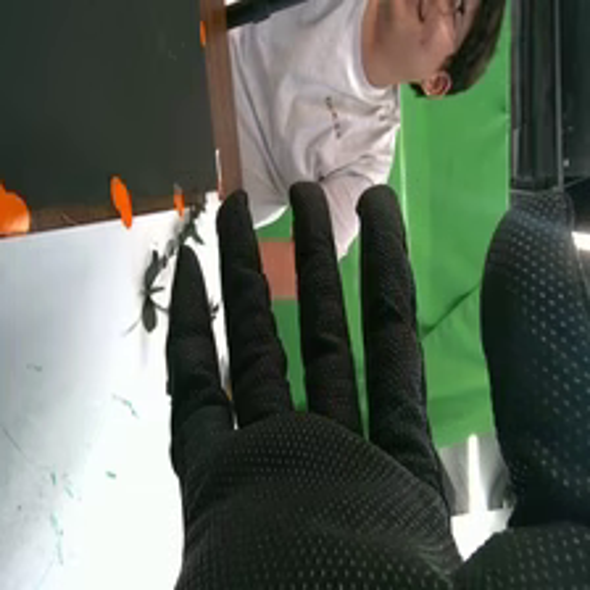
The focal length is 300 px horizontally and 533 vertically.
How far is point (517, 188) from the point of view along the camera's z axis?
7.597ft

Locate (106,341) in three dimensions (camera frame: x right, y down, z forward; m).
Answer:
(-0.116, 0.017, 0.180)

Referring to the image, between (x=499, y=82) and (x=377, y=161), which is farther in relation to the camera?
(x=499, y=82)

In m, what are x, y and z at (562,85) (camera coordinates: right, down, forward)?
(1.963, -0.866, 2.193)

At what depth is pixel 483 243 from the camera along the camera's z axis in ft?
4.52

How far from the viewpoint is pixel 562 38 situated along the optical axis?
7.224ft

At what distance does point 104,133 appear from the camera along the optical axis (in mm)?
189

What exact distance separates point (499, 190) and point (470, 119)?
22.8 cm

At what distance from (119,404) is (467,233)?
4.959 feet

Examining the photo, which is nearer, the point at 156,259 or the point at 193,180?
the point at 156,259

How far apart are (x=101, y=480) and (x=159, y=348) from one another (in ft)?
0.24

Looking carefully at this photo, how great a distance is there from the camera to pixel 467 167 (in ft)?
4.48

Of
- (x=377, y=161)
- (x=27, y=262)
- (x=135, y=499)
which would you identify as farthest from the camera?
(x=377, y=161)

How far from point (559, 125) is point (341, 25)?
245.5 centimetres

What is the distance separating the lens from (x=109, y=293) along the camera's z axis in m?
0.18

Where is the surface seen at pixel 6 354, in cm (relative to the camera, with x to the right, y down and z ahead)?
(-12.3, 1.5, 12.5)

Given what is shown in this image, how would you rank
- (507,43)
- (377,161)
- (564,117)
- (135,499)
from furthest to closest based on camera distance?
1. (564,117)
2. (507,43)
3. (377,161)
4. (135,499)

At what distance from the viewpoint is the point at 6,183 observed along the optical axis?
128 mm

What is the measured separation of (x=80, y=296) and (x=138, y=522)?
9.1 cm

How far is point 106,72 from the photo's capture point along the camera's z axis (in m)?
0.19

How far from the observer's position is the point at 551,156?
7.256 ft

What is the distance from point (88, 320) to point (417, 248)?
1417 millimetres

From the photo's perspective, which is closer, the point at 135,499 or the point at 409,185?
the point at 135,499
